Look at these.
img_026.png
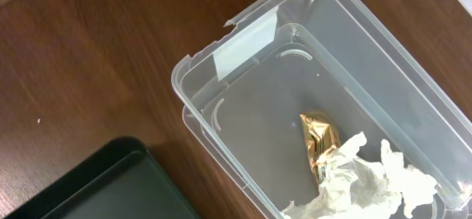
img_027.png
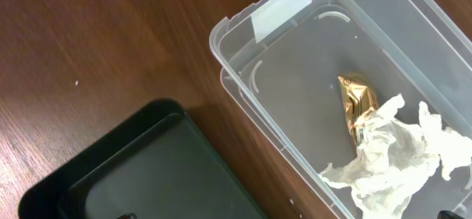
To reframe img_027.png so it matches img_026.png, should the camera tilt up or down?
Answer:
Up.
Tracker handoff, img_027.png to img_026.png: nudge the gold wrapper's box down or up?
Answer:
Down.
